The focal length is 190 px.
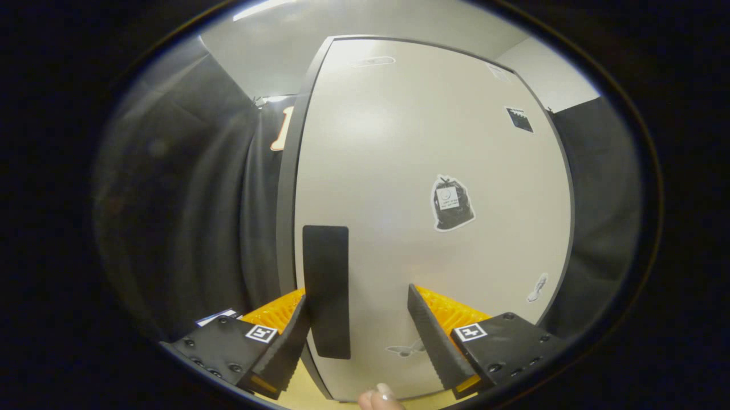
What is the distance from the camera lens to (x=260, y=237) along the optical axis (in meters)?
0.65

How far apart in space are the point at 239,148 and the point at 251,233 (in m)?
0.46

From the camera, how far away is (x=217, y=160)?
21.11 inches

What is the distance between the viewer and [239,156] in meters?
0.67

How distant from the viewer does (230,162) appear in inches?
24.35

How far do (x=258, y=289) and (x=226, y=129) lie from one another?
797mm

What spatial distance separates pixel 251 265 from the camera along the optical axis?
0.62 metres

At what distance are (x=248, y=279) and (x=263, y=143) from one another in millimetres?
731

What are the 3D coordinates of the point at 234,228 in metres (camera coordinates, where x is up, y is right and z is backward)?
(-0.077, -0.554, -0.624)

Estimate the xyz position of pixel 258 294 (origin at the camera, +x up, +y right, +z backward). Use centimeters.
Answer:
(-38.7, -45.4, -59.8)

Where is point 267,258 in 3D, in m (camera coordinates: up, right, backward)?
(-0.204, -0.395, -0.628)

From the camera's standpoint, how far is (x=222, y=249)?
55.6cm

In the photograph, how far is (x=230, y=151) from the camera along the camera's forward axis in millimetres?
607

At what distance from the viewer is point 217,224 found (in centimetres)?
55.5

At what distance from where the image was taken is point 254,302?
593mm
